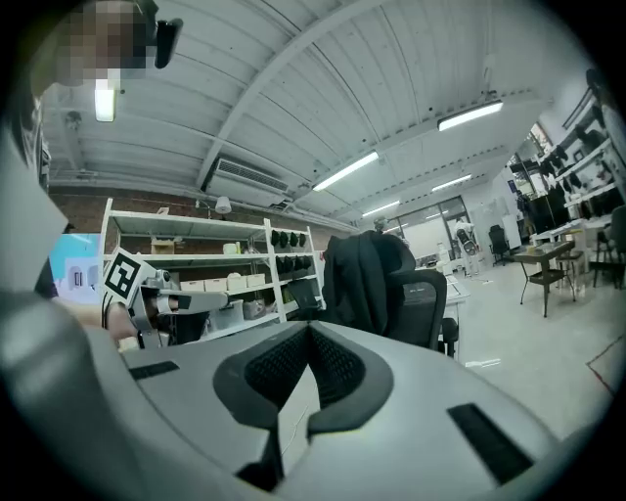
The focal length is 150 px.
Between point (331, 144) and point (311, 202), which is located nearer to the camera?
point (331, 144)

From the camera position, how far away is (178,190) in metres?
1.70

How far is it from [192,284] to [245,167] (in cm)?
171.5

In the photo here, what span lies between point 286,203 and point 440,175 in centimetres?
411.8

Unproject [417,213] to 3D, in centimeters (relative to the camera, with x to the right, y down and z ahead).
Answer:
(417.3, -134.1, 507.0)

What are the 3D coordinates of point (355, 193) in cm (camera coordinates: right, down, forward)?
(121.5, -151.0, 388.3)

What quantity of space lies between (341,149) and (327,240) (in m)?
3.05

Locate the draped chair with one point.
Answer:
(372,274)

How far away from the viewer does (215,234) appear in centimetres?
199.8

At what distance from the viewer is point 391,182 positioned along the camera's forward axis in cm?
353.8

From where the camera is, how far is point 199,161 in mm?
1725

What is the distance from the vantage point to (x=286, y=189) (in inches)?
103.68

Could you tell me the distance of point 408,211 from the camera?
513.9 cm

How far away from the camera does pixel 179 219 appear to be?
50.53 inches

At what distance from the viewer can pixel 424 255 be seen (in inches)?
193.55

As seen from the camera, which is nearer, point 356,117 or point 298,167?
point 356,117

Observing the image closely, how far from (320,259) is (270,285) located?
1388 mm

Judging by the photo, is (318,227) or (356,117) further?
(318,227)
